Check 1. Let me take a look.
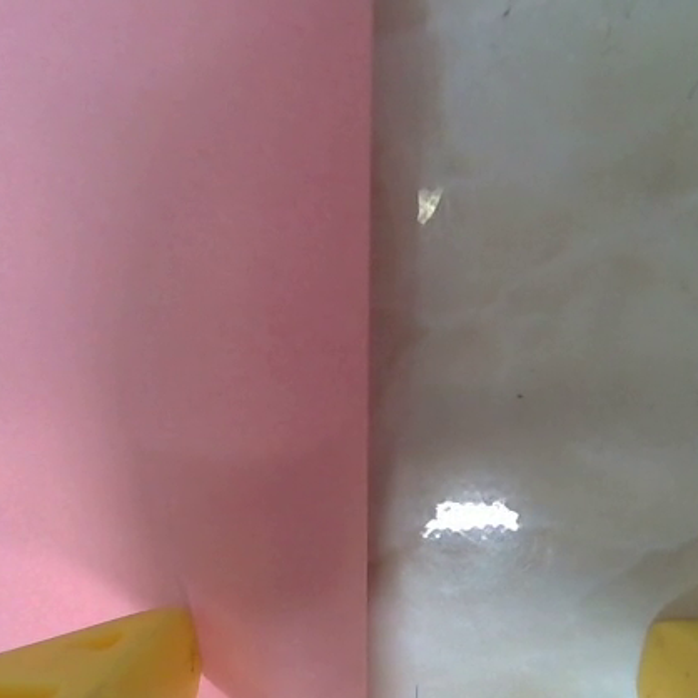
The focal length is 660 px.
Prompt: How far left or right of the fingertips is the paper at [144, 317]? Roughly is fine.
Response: Left: 37 mm.

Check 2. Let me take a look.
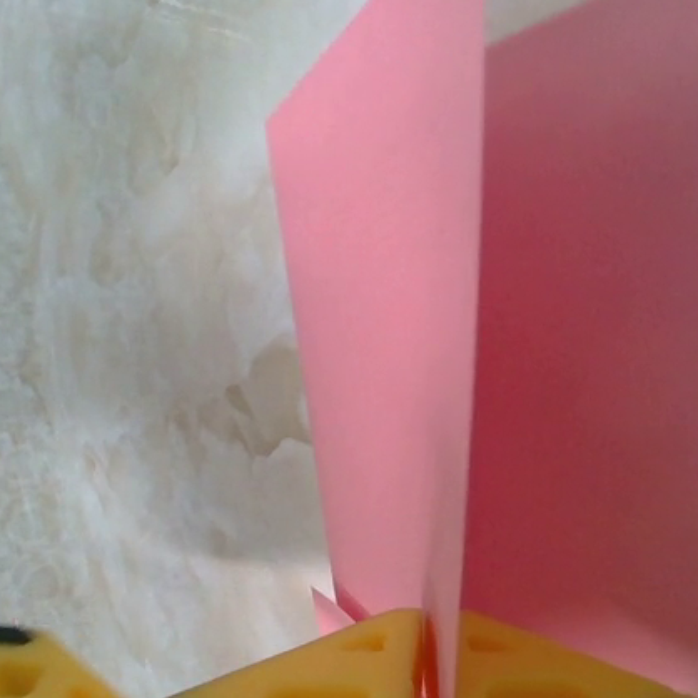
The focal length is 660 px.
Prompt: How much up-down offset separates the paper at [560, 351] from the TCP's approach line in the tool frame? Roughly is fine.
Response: Up: 33 mm.

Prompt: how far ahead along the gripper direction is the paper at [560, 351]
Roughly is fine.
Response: 26 mm.

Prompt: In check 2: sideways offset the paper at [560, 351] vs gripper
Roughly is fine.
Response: Right: 20 mm.

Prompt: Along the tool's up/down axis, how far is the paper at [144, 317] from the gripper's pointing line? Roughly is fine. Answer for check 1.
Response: Up: 44 mm.

